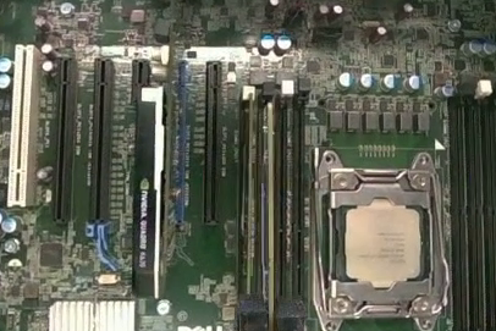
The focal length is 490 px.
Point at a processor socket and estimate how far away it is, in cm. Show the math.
Position in the image: (382, 241)
Edges: (377, 170), (381, 316)
Size in pixels = √((381 - 377)² + (316 - 170)²) = 146 px
Physical size ≈ 8.2 cm
Depth = focal length × physical size / size in pixels = 490 × 8.2 / 146 = 27.5 cm
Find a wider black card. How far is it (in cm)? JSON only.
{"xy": [147, 187], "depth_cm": 20.2}
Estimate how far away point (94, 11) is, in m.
0.276
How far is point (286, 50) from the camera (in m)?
0.275
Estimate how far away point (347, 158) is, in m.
0.279
